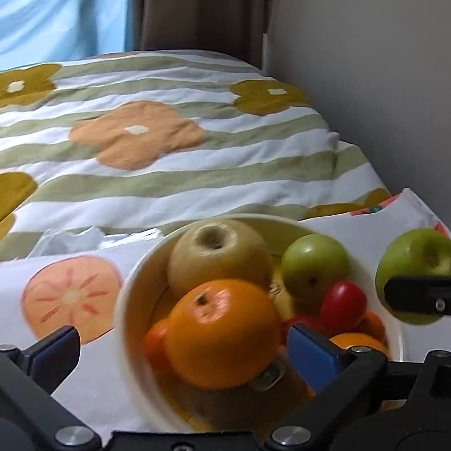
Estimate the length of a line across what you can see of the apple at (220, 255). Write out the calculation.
Actual span ≈ 6.6 cm
Edge pixels: (168, 260), (268, 252)
Apparent span = √((268 - 168)² + (260 - 252)²) = 100 px
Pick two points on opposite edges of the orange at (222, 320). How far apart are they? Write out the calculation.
Actual span ≈ 5.7 cm
Edge pixels: (222, 279), (222, 388)
Apparent span = 388 - 279 = 109 px
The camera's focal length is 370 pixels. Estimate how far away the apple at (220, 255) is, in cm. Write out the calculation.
Depth = focal length × actual span / apparent span = 370 × 6.6 / 100 = 24.4 cm
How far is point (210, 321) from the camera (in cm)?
17.3
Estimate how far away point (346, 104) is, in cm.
95.9
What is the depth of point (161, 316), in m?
0.256
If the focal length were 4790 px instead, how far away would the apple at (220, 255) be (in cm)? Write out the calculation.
Depth = focal length × actual span / apparent span = 4790 × 6.6 / 100 = 316.1 cm
